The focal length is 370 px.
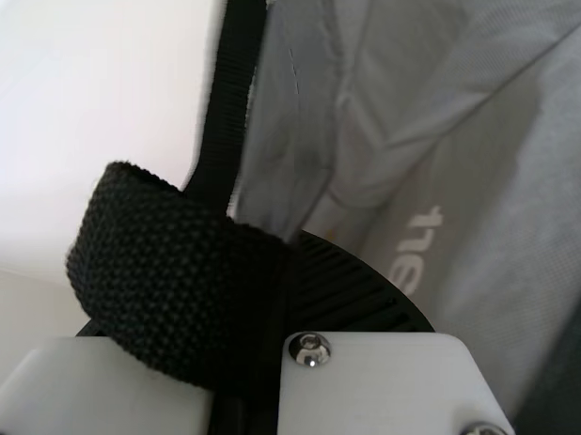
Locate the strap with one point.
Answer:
(172,280)

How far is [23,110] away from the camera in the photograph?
1.181 ft

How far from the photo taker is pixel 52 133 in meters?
0.388

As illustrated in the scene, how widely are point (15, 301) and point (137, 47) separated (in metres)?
0.481

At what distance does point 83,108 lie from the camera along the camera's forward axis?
1.210 ft

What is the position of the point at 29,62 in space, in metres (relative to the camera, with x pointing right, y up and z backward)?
(-0.231, 0.138, -0.321)

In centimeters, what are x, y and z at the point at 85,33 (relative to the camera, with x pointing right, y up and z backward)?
(-17.5, 15.8, -30.8)

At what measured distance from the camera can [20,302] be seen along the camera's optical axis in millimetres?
583

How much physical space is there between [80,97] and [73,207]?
0.618ft

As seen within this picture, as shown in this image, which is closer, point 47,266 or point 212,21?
point 212,21

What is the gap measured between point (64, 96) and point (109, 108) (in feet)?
0.132

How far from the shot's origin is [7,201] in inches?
18.26

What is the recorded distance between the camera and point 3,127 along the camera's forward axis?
0.374 m

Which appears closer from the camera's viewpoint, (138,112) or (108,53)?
(108,53)

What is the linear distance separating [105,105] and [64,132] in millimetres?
61

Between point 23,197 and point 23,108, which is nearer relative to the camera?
point 23,108

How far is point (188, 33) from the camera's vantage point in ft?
1.049

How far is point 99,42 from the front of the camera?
0.316m
